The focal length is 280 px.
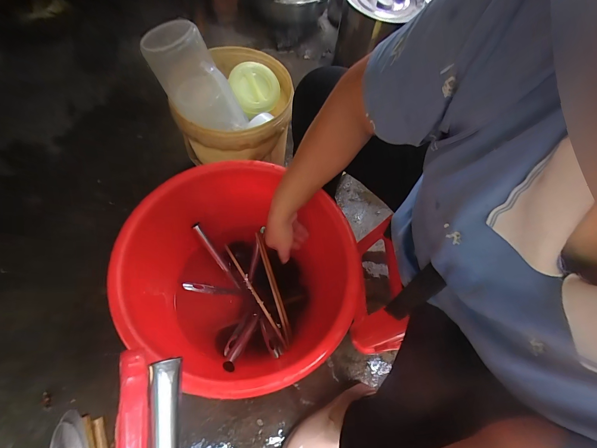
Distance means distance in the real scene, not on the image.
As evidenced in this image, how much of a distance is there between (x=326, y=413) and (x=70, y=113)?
1.261 metres

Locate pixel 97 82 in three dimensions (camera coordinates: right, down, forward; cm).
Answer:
(-78.8, -55.6, 109.3)

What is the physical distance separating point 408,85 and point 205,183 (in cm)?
39.3

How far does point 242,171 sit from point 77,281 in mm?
587

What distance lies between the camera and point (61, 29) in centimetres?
114.9

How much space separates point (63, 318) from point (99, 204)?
32.9 cm

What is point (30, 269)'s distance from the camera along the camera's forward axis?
0.761 metres

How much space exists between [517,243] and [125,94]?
1276mm

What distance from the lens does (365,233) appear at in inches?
35.65

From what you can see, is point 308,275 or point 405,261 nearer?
point 405,261

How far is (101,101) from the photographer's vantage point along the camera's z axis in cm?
110.5

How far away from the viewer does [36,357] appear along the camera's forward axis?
2.179 ft

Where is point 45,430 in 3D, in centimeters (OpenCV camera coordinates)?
(-55.4, 45.3, 60.9)

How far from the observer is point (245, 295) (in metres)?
0.652

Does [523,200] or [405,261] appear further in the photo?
[405,261]

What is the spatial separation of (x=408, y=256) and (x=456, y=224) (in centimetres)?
16.3

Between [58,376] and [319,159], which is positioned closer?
[319,159]

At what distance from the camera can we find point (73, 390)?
2.098 feet

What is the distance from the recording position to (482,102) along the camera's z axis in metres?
0.199

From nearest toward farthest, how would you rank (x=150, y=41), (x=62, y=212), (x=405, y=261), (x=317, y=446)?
(x=405, y=261)
(x=150, y=41)
(x=317, y=446)
(x=62, y=212)

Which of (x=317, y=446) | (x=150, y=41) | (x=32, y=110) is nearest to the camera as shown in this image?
(x=150, y=41)

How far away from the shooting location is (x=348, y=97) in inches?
14.11

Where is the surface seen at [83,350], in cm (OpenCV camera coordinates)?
(-52.2, 30.6, 67.4)
